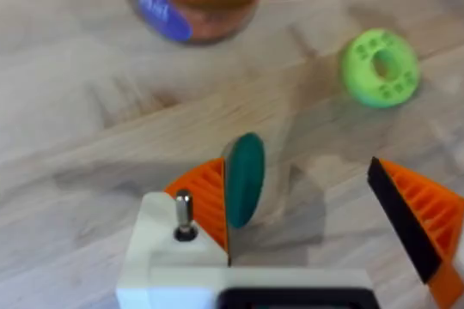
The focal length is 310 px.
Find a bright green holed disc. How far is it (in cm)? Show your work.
Location: (381, 73)
Edges: (362, 34), (397, 104)
Span in the image = sqrt((397 - 362)**2 + (104 - 34)**2) = 78 px
Real span ~ 8.6 cm
Depth = focal length * real span / span in the image = 310 * 8.6 / 78 = 34.2 cm
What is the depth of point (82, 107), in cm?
28.1
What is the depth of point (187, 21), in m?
0.260
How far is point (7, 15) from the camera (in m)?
0.278
